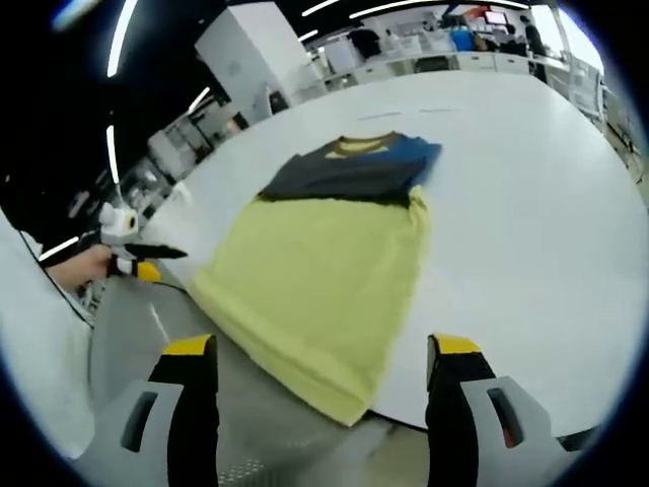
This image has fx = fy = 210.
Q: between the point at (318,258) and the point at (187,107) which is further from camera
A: the point at (187,107)
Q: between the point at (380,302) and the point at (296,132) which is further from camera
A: the point at (296,132)
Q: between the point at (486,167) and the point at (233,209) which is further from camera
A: the point at (233,209)
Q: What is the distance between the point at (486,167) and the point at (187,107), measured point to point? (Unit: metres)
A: ~6.017 m
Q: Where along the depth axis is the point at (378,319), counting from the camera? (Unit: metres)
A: ~0.173 m
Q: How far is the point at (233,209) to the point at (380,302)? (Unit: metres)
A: ~0.414 m
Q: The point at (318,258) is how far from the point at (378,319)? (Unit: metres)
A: ~0.105 m
